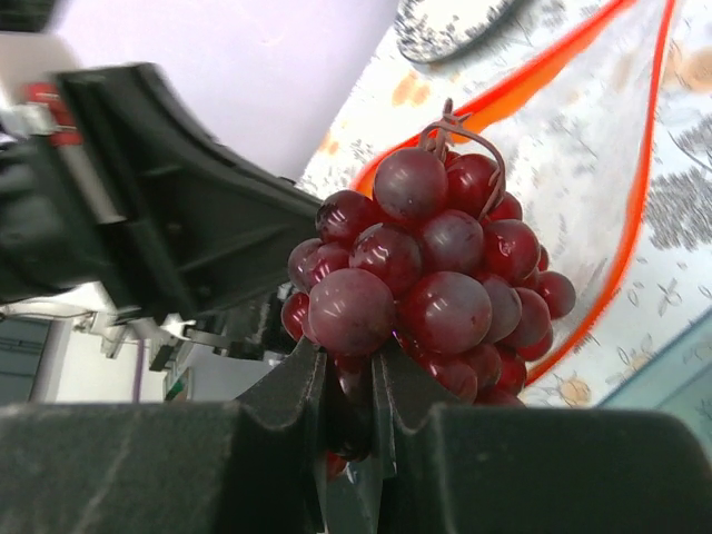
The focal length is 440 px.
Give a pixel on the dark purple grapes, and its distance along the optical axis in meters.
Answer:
[428,273], 0.113 meters

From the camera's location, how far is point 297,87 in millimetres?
638

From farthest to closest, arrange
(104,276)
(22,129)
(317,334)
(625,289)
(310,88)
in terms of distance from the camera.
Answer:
(310,88) → (625,289) → (104,276) → (22,129) → (317,334)

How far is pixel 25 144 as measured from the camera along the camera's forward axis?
140mm

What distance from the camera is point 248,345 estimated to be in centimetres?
43.4

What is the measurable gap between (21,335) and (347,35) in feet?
8.35

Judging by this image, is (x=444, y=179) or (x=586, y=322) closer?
(x=444, y=179)

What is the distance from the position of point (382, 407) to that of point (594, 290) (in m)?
0.25

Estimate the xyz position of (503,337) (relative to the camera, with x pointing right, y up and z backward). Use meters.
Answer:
(0.040, -0.018, -0.117)

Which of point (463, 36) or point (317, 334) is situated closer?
point (317, 334)

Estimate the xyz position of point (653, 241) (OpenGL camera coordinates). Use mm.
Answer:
(178, 18, -259)

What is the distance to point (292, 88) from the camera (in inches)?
25.07

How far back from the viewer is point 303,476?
6.2 centimetres

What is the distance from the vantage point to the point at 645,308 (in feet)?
0.83

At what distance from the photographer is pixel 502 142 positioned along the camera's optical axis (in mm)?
375

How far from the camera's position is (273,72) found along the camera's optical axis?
0.61m

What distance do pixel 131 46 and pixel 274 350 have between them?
1.379ft

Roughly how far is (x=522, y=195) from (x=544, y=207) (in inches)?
0.96
